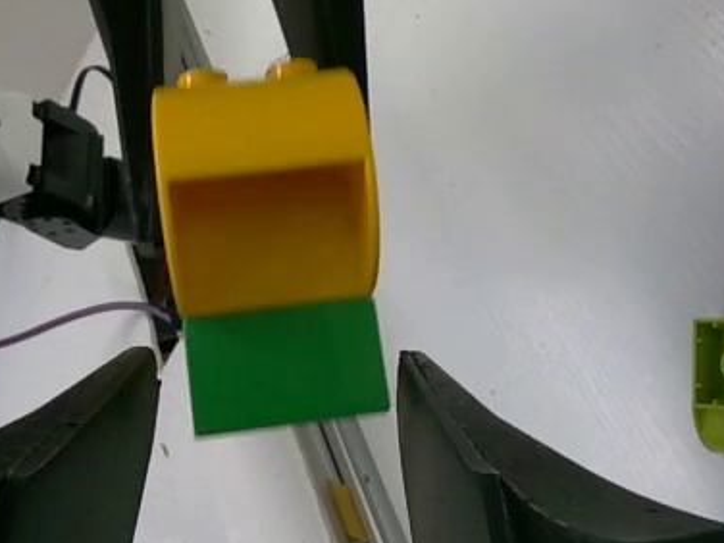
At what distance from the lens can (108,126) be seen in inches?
28.11

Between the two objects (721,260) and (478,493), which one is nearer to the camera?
(478,493)

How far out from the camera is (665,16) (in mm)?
327

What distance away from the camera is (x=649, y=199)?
32.1 centimetres

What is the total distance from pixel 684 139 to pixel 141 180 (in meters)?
0.248

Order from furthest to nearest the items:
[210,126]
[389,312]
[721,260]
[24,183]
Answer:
[24,183] → [389,312] → [721,260] → [210,126]

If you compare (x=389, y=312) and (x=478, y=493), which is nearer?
(x=478, y=493)

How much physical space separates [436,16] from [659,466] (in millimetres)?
263

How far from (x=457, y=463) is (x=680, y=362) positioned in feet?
0.785

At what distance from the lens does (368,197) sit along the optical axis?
0.114m

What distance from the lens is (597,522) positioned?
0.223 feet

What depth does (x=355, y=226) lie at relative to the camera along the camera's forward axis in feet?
0.383

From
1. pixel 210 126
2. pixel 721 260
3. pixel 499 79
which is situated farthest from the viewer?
pixel 499 79

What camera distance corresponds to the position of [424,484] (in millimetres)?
116

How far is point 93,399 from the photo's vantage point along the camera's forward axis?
0.110 metres

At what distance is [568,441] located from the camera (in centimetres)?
33.1

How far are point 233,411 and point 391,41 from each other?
37.0 cm

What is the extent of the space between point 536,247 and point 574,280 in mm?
26

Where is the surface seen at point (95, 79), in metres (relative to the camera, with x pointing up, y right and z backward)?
(0.198, -0.276, -0.759)

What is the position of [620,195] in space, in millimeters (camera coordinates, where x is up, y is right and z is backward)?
(32, 109, -330)

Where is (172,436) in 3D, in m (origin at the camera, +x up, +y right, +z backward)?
(-0.125, -0.144, -0.564)

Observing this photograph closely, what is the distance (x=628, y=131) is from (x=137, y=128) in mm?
255

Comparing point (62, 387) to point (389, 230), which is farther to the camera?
point (62, 387)
